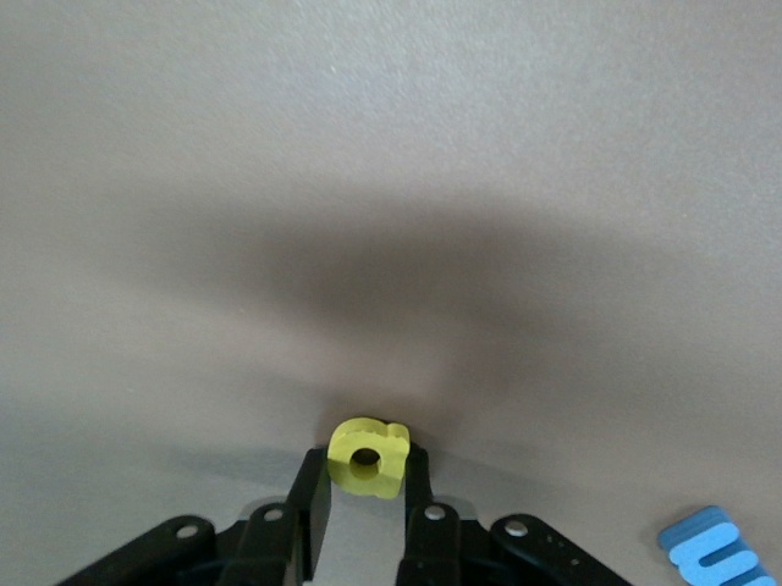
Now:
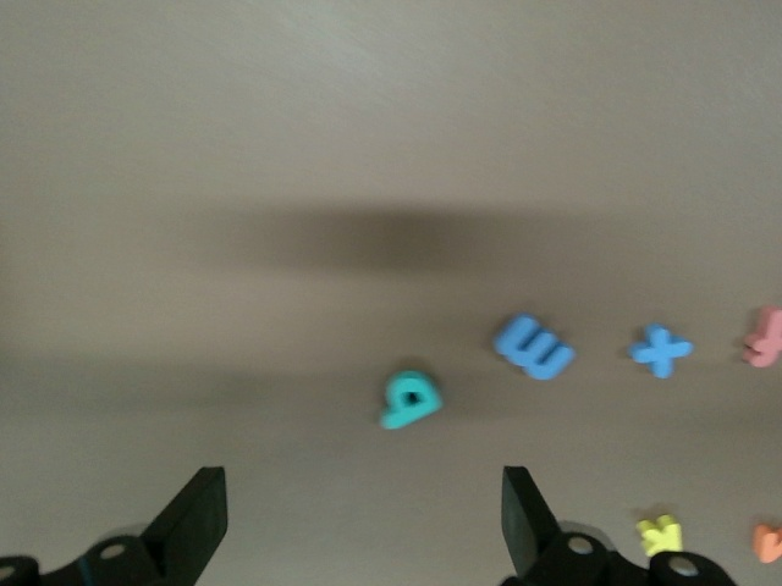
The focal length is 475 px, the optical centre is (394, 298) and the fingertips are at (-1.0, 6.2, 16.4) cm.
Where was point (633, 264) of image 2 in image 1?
out of view
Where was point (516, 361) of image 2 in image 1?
[691, 579]
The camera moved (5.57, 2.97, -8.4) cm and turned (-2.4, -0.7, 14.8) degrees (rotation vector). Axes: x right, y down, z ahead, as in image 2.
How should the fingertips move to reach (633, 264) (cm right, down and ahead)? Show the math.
Match in image 1: out of view, so can't triangulate
Depth ≈ 24.2 cm
Right of the camera = (x − centre x) × depth / focal length = (633 − 394) × 24.2 / 475 = 12.2 cm
Down from the camera = (y − centre y) × depth / focal length = (264 − 298) × 24.2 / 475 = -1.7 cm
From the fingertips = (right, down, depth) − fingertips = (12.2, -1.7, 24.2) − (-1.0, 6.2, 16.4) = (13.2, -7.9, 7.8) cm
Would the fingertips close on that exact spot? no
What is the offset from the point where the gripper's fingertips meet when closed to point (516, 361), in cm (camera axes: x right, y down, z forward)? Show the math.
Match in image 1: (691, 579)
Lens distortion: small
Corrected for the turn = (691, 579) rotated by (2.4, 0.7, -14.8) degrees = (752, 471)
Disparity in x = 752 − 516 = 236 px
Pixels from centre = 752 − 394 = 358 px
Depth = (focal length × move right − pixels from centre × move ahead) / disparity = (475 × 5.57 − 358 × (-8.4)) / 236 = (2645.75 − (-3007.2)) / 236 = 5652.95 / 236 = 24.0 cm
Right of the camera = (x − centre x) × depth / focal length = (516 − 394) × 24.0 / 475 = 6.2 cm
Down from the camera = (y − centre y) × depth / focal length = (361 − 298) × 24.0 / 475 = 3.2 cm
From the fingertips = (right, down, depth) − fingertips = (6.2, 3.2, 24.0) − (-1.0, 6.2, 16.4) = (7.2, -3.0, 7.6) cm
Would the fingertips close on that exact spot? no
